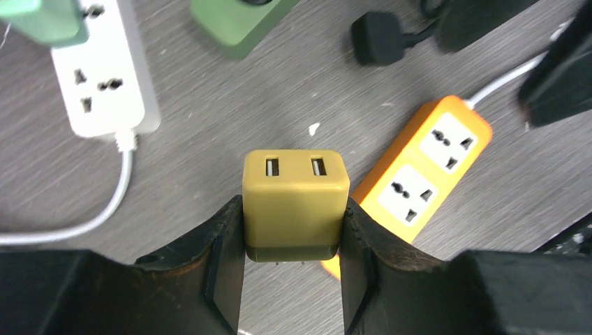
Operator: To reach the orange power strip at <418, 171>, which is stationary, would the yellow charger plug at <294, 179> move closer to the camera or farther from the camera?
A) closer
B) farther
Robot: B)
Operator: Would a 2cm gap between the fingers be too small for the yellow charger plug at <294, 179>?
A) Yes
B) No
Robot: A)
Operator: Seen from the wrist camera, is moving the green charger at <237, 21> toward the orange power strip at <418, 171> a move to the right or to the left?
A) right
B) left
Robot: A)
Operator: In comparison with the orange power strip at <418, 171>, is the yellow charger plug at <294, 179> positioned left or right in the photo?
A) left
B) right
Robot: A)
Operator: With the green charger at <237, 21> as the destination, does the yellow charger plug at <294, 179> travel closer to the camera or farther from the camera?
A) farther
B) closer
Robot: A)
